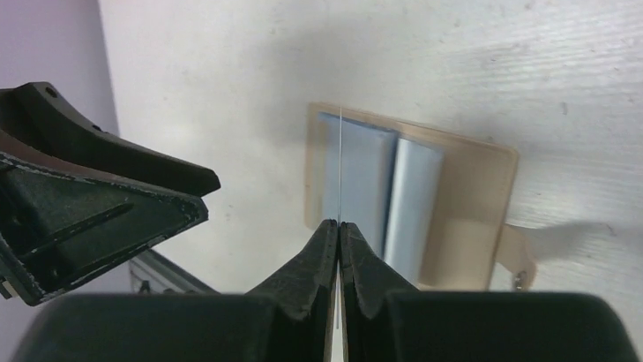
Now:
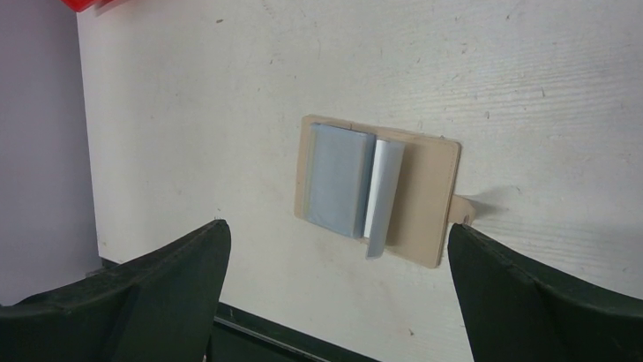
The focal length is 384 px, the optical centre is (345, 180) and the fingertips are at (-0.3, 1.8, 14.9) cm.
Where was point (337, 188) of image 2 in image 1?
[350, 199]
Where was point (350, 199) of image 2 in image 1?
[367, 214]
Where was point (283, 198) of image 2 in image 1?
[292, 201]
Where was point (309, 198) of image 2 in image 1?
[319, 205]
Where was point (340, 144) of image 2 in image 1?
[352, 142]
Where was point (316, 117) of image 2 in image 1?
[323, 105]
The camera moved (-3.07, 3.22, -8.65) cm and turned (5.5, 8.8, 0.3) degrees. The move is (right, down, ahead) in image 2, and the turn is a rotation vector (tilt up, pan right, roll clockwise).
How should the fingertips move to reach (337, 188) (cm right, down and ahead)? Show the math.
Same point in image 1: (350, 199)
Lens distortion: small
With the camera's turn undone = (350, 199) rotated by (-5.5, -8.8, -0.3) degrees = (291, 237)
Shift in y = 237 - 188 = 49 px
Pixels from centre = 237 - 180 = 57 px
Depth = (focal length · move down - pixels from centre · move ahead) / shift = (384 · 3.22 - 57 · (-8.65)) / 49 = (1236.48 - (-493.05)) / 49 = 1729.53 / 49 = 35.3 cm
Right of the camera = (x - centre x) · depth / focal length = (337 - 345) · 35.3 / 384 = -0.7 cm
Down from the camera = (y - centre y) · depth / focal length = (188 - 180) · 35.3 / 384 = 0.7 cm
Offset = (right, down, depth) - fingertips = (-0.7, 0.7, 35.3) - (-0.3, 1.8, 14.9) = (-0.4, -1.1, 20.4) cm
Is that point where the fingertips would close? no
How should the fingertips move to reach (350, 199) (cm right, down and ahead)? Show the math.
Same point in image 1: (367, 214)
Lens distortion: small
With the camera's turn undone = (367, 214) rotated by (-5.5, -8.8, -0.3) degrees = (308, 252)
Shift in y = 252 - 199 = 53 px
Pixels from centre = 252 - 180 = 72 px
Depth = (focal length · move down - pixels from centre · move ahead) / shift = (384 · 3.22 - 72 · (-8.65)) / 53 = (1236.48 - (-622.8)) / 53 = 1859.28 / 53 = 35.1 cm
Right of the camera = (x - centre x) · depth / focal length = (350 - 345) · 35.1 / 384 = 0.5 cm
Down from the camera = (y - centre y) · depth / focal length = (199 - 180) · 35.1 / 384 = 1.7 cm
Offset = (right, down, depth) - fingertips = (0.5, 1.7, 35.1) - (-0.3, 1.8, 14.9) = (0.8, -0.1, 20.2) cm
Is that point where the fingertips would close? no
